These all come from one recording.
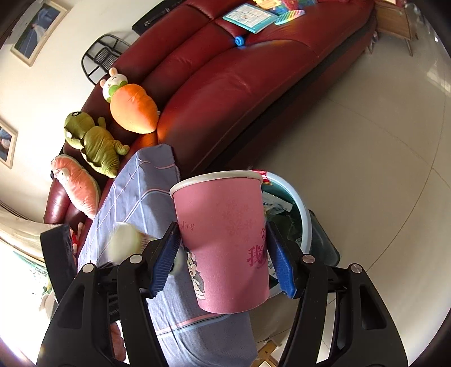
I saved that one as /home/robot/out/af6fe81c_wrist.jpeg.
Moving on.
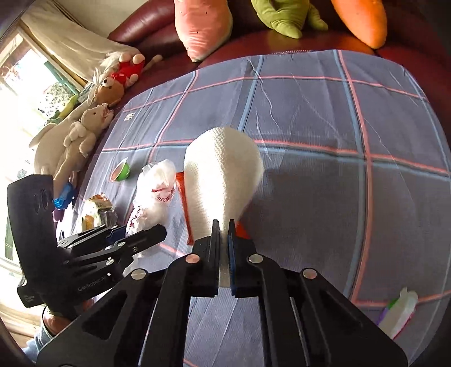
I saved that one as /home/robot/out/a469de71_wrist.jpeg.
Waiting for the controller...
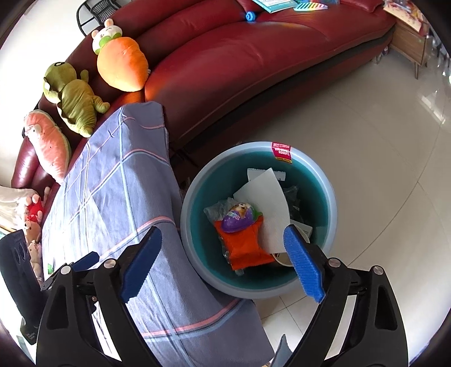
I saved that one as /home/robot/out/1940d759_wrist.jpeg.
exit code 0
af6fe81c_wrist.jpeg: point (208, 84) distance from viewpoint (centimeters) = 59.0
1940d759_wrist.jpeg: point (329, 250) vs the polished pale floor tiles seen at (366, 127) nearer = point (329, 250)
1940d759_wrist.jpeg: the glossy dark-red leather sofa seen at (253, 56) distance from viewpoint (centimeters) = 41.3
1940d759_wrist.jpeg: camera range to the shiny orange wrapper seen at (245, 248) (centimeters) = 23.7
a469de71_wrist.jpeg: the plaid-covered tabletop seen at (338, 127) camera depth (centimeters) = 17.6
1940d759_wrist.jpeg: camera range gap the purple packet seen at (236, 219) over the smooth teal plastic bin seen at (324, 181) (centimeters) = 6.1
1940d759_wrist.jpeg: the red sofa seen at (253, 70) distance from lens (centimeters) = 42.6
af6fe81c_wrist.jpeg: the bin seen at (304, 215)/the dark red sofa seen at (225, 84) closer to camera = bin
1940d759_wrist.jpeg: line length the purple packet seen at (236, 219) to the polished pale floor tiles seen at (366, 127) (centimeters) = 79.1
